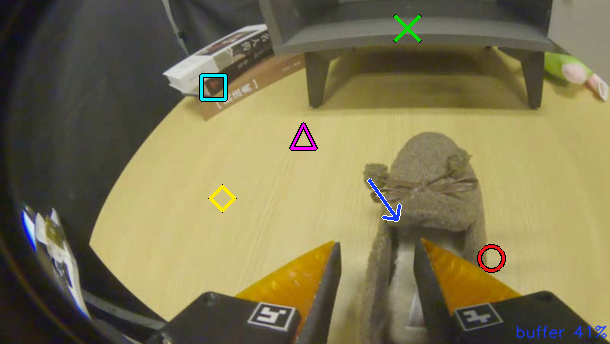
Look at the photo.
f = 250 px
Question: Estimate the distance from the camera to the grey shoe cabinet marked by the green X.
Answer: 22.6 cm

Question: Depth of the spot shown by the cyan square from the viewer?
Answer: 43.3 cm

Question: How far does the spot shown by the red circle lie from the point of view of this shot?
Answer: 15.1 cm

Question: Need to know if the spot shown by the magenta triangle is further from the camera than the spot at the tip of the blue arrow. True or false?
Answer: True

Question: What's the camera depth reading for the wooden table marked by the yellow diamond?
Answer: 29.9 cm

